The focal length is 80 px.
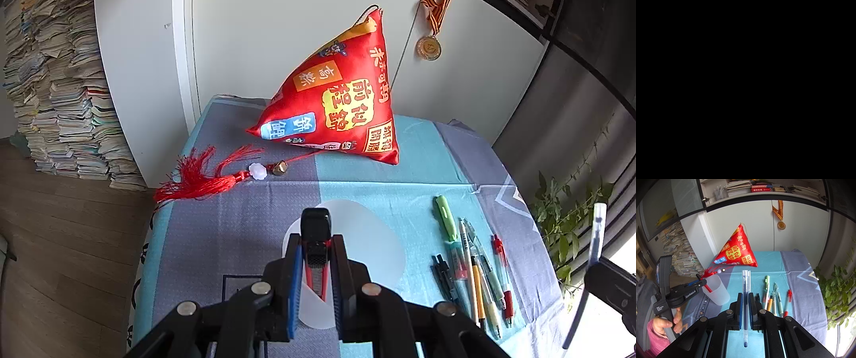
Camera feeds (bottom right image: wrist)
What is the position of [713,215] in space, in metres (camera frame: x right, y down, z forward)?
(-0.251, -0.456, 0.532)

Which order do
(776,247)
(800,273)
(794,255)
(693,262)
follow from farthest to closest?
(693,262) > (776,247) > (794,255) > (800,273)

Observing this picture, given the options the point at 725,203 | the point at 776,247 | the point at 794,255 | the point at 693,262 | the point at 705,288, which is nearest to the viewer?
the point at 705,288

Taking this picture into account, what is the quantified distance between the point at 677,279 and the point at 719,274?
153.6 centimetres

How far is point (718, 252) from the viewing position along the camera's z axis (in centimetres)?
80.0

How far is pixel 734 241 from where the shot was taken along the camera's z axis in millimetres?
349

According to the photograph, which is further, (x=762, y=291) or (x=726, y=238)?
(x=726, y=238)

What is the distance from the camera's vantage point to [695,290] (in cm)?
15.7

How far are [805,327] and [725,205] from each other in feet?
2.68

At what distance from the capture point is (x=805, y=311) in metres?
0.21

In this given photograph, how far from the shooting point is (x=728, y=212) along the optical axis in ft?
1.67

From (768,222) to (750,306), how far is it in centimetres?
61.9

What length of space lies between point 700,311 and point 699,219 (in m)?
0.64

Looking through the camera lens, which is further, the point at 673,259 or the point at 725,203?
the point at 673,259

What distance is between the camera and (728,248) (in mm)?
357

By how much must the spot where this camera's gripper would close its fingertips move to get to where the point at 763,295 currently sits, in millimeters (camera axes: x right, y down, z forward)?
(65, 44, 171)

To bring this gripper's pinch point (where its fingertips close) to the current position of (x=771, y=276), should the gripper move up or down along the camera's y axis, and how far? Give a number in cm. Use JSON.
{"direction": "up", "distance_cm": 2.3}

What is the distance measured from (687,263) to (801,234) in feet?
4.63

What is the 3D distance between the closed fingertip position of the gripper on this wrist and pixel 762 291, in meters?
0.20

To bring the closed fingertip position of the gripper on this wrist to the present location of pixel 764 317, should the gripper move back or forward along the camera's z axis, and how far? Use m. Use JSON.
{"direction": "back", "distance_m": 0.058}

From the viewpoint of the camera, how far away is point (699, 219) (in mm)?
498

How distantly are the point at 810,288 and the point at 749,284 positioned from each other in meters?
0.30

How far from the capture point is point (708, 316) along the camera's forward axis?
268 millimetres

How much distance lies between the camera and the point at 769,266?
0.39 meters

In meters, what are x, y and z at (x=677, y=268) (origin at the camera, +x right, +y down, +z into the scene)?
(-1.252, -0.092, 1.206)

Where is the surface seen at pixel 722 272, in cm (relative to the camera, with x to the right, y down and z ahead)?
(-11.5, -0.2, 42.2)

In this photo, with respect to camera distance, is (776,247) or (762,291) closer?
(762,291)
